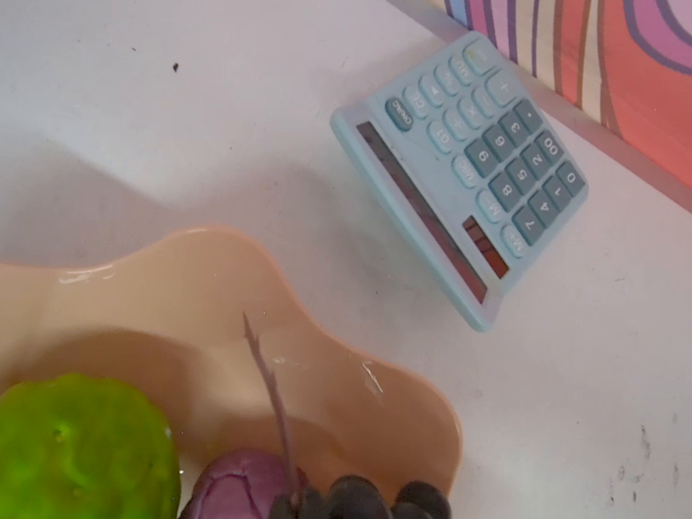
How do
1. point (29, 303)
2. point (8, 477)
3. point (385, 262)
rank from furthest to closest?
point (385, 262) > point (29, 303) > point (8, 477)

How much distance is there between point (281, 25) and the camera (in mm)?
241

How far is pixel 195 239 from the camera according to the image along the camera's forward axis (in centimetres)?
13.7

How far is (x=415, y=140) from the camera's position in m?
0.23

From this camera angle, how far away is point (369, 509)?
0.323 feet

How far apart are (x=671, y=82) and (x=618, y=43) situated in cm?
4.3

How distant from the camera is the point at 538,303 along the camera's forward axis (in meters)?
0.26

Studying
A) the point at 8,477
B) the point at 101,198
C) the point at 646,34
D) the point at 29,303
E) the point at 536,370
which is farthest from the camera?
the point at 646,34

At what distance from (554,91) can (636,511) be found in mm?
259

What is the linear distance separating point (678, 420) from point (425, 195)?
217mm

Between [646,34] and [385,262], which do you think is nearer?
[385,262]

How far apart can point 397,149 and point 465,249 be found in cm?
5.8

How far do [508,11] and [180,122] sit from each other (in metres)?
0.22

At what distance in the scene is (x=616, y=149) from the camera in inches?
13.05

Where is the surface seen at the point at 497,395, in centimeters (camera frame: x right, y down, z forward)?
(8.2, 7.1, 24.3)

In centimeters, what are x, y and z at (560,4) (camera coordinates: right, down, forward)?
(12.9, -14.6, 28.0)

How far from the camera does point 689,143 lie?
0.33 m

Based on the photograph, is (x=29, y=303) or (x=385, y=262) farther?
(x=385, y=262)

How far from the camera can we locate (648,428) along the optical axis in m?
0.27

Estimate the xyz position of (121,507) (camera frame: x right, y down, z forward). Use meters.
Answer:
(-0.064, 0.067, 0.112)

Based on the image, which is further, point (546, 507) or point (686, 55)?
point (686, 55)

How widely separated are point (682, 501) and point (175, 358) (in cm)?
30.6

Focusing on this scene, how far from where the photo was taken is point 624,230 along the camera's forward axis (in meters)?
0.30
